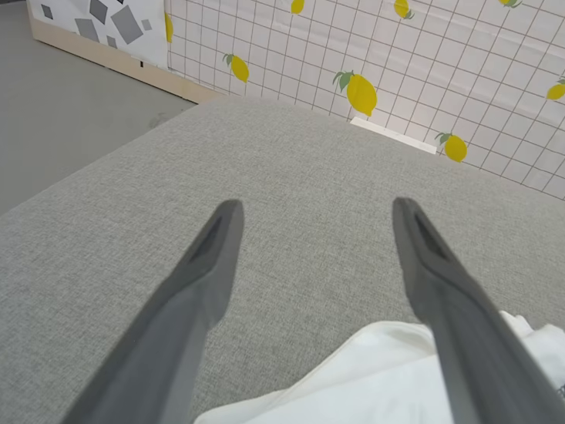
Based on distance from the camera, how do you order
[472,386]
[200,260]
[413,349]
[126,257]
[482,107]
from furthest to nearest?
[482,107], [126,257], [413,349], [200,260], [472,386]

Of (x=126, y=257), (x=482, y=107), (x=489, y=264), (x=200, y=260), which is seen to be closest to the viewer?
(x=200, y=260)

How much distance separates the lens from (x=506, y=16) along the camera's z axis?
664 millimetres

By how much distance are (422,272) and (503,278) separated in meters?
0.217

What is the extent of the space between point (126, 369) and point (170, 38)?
1.083 meters

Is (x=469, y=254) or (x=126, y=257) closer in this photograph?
(x=126, y=257)

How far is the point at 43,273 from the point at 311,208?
177mm

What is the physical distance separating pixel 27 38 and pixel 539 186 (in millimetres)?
1597

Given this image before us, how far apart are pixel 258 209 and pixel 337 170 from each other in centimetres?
9.3

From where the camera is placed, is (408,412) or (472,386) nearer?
(472,386)

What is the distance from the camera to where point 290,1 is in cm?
81.1

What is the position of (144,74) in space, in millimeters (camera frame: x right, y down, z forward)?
(-407, -406, 1091)

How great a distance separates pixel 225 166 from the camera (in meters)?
0.321

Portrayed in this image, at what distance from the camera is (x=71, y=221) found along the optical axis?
0.838ft

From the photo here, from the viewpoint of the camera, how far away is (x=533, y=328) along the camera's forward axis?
0.226 metres

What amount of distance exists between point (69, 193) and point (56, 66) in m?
1.096

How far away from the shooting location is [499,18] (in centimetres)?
67.1

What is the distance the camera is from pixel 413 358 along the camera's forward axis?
19.8 cm

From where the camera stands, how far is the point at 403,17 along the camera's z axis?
2.422 feet

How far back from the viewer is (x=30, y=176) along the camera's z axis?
0.791 metres

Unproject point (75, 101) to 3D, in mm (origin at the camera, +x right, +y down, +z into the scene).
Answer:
(-559, -299, 1008)

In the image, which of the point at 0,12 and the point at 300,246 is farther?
the point at 0,12

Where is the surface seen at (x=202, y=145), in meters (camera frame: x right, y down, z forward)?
(-0.074, -0.062, 0.344)
